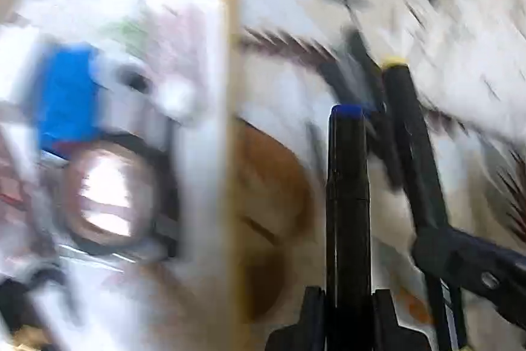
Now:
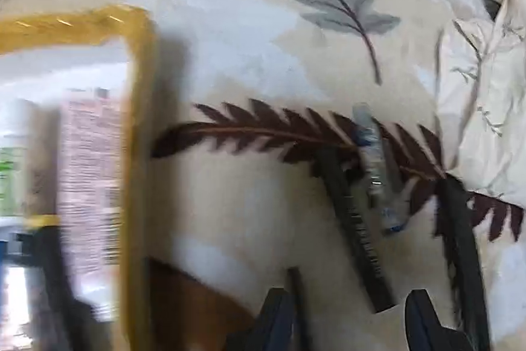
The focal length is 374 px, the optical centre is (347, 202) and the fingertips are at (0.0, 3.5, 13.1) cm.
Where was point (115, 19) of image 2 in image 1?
out of view
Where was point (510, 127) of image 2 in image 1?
[443, 65]
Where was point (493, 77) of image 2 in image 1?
[431, 34]
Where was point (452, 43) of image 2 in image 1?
[404, 18]
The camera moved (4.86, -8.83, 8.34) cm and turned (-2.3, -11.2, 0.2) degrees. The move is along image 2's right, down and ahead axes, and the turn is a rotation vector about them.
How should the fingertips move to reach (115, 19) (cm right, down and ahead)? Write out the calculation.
Match in image 1: out of view, so can't triangulate
Depth by eye ~ 12.3 cm
Right of the camera ~ -10.0 cm
Down from the camera ~ -7.9 cm
From the fingertips = (right, down, depth) - fingertips = (-10.0, -7.9, 12.3) - (0.0, 3.5, 13.1) = (-10.0, -11.4, -0.8) cm
Between the fingers? no
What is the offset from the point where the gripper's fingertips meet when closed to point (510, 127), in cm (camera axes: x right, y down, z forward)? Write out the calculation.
Match in image 1: (443, 65)
Lens distortion: too large to triangulate
Depth by eye ~ 18.3 cm
Right of the camera ~ 8.7 cm
Down from the camera ~ -4.0 cm
From the fingertips = (right, down, depth) - fingertips = (8.7, -4.0, 18.3) - (0.0, 3.5, 13.1) = (8.7, -7.5, 5.2) cm
Between the fingers? no
